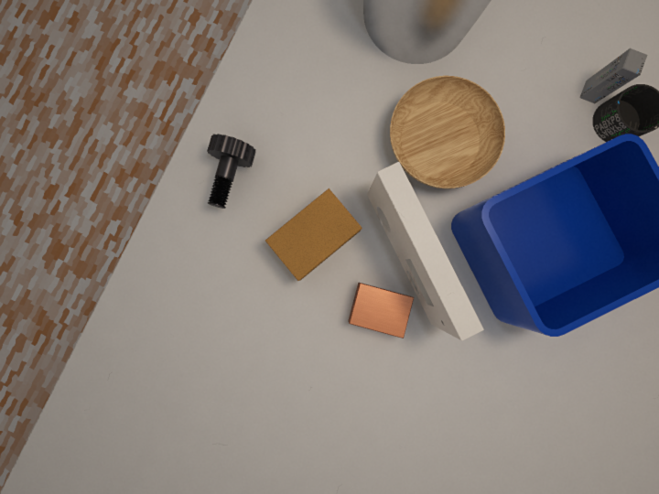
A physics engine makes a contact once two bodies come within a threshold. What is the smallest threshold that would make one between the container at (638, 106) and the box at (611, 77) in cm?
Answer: 0.5 cm
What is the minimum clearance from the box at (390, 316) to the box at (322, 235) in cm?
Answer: 4.2 cm
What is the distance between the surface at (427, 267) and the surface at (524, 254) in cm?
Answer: 16.0 cm
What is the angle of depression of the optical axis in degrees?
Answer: 86°
